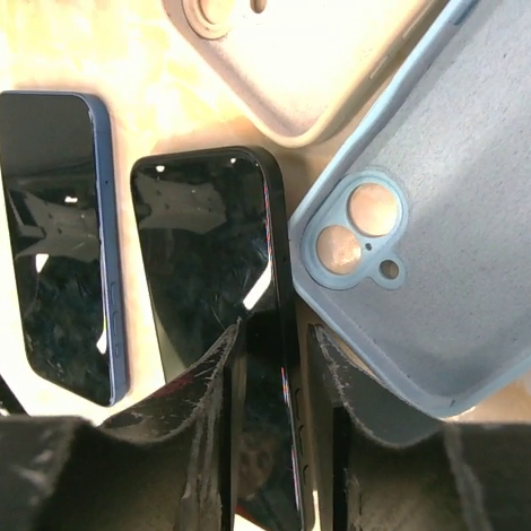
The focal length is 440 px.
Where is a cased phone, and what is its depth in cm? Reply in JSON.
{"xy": [53, 135], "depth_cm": 18.7}
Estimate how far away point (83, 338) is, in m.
0.213
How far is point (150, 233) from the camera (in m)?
0.165
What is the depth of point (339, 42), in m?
0.123
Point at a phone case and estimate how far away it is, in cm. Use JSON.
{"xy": [507, 144], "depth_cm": 10.9}
